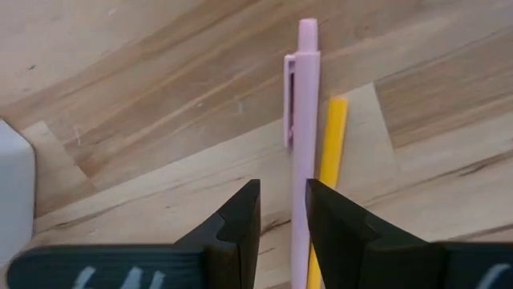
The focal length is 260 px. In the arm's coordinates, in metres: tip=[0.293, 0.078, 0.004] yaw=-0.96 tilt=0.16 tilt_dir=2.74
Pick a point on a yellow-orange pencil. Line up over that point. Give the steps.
Yellow-orange pencil: pixel (337, 103)
Spot straight below the gripper: (287, 173)
Offset right in the image ≈ 0.018 m
Offset up in the image ≈ 0.035 m
Image right, in the arm's axes = (cos(yaw), sin(yaw)) = (cos(-0.96), sin(-0.96)) = (0.574, -0.819)
Image up, in the arm's axes = (-sin(yaw), cos(yaw)) = (0.819, 0.574)
Move = offset right × image right + offset up × image up = 0.018 × (0.574, -0.819) + 0.035 × (0.819, 0.574) = (0.039, 0.005) m
New position = tip + move = (0.293, 0.078) + (0.039, 0.005) = (0.332, 0.083) m
Distance to move = √(0.039² + 0.005²) = 0.039 m
Lined up before the move (within 0.02 m)? 0.039 ≥ 0.02, so no
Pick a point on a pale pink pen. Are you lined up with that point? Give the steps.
Pale pink pen: pixel (301, 71)
Spot straight below the gripper: (287, 173)
Offset right in the image ≈ 0.003 m
Offset up in the image ≈ 0.047 m
Image right, in the arm's axes = (cos(yaw), sin(yaw)) = (cos(-0.96), sin(-0.96)) = (0.574, -0.819)
Image up, in the arm's axes = (-sin(yaw), cos(yaw)) = (0.819, 0.574)
Move = offset right × image right + offset up × image up = 0.003 × (0.574, -0.819) + 0.047 × (0.819, 0.574) = (0.040, 0.025) m
New position = tip + move = (0.293, 0.078) + (0.040, 0.025) = (0.333, 0.103) m
Distance to move = √(0.040² + 0.025²) = 0.047 m
Lined up (within 0.02 m)? 0.047 ≥ 0.02, so no
